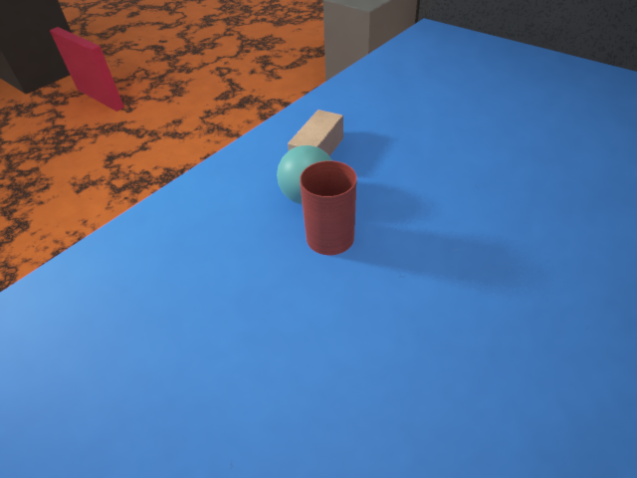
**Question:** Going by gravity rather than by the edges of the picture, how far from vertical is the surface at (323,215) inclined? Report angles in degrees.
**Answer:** 1

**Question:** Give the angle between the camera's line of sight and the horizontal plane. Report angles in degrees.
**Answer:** 47

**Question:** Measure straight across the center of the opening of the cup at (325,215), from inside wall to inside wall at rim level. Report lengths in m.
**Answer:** 0.052

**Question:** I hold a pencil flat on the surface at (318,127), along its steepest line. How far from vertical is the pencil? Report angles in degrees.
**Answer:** 90

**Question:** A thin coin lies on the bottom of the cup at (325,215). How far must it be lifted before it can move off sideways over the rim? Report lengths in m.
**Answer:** 0.079

